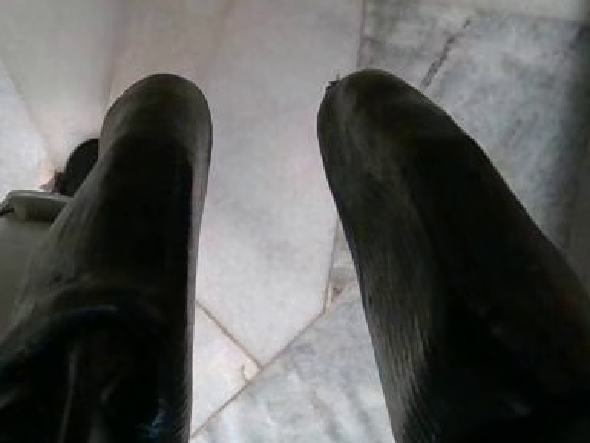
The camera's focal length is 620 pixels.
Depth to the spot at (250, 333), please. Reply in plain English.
0.681 m from the camera.

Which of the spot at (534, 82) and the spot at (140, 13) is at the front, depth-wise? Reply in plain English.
Should be the spot at (140, 13).

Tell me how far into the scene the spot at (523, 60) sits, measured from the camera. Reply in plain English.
I'd say 0.688 m.

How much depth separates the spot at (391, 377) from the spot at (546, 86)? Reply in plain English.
Depth difference is 0.618 m.

